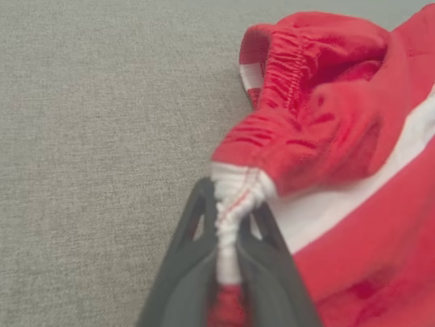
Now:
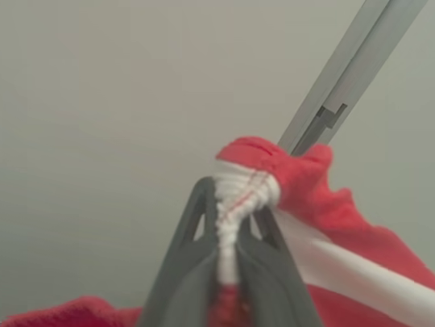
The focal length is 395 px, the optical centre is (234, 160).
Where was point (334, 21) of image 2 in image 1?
out of view
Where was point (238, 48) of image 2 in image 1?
out of view
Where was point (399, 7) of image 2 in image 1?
out of view
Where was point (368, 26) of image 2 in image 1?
out of view
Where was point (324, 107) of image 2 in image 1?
out of view
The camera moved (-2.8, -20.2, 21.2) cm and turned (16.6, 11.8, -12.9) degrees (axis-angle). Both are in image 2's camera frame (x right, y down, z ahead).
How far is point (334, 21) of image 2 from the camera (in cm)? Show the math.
In image 1: out of view, so can't triangulate
Depth ≈ 40.0 cm
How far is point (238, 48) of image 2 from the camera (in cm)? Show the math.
In image 1: out of view, so can't triangulate
Depth ≈ 38.0 cm
